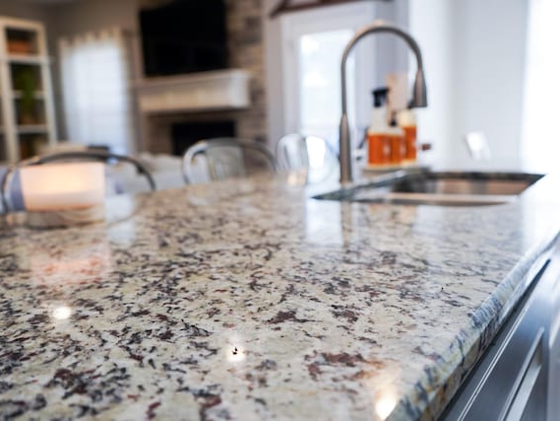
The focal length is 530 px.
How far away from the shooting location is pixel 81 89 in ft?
22.1

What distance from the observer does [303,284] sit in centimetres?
52

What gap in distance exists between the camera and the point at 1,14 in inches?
257

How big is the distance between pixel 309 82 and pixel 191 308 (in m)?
4.95

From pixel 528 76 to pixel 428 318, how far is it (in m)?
5.37

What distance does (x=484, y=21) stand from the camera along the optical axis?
17.2 ft

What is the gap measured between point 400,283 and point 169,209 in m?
0.66

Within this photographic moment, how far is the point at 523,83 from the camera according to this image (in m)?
5.12

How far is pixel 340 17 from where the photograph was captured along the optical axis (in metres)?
4.86

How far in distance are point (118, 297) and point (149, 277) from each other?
67 millimetres

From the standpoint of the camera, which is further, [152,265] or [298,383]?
[152,265]

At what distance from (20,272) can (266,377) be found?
423 millimetres

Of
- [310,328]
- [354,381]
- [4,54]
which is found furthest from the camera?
[4,54]

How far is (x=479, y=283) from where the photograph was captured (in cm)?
50

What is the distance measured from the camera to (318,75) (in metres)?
5.15

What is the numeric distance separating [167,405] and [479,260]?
16.1 inches

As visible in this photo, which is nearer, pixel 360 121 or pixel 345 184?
pixel 345 184

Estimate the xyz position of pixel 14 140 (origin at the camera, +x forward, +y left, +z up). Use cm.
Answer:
(636, 317, 83)

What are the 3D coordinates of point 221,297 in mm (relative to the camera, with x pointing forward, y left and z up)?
(496, 54, -81)

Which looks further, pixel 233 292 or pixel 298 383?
pixel 233 292

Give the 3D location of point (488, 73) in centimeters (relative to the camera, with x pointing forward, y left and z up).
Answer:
(529, -212, 139)

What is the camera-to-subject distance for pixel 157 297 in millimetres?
507

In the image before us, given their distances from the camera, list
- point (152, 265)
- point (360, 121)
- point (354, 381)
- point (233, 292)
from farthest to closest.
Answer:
point (360, 121) > point (152, 265) > point (233, 292) > point (354, 381)
